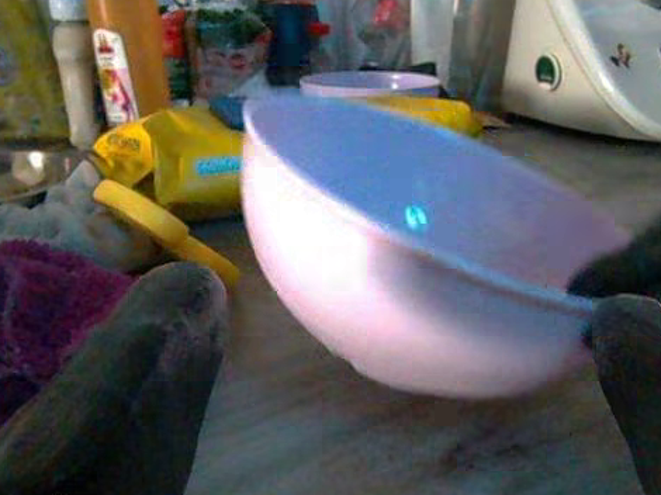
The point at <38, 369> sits 19 centimeters from the camera.
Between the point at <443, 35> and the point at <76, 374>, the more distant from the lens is the point at <443, 35>.
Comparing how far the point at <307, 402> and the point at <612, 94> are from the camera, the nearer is the point at <307, 402>.
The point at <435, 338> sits 13 centimeters from the camera.
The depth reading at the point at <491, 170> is 23 centimeters.
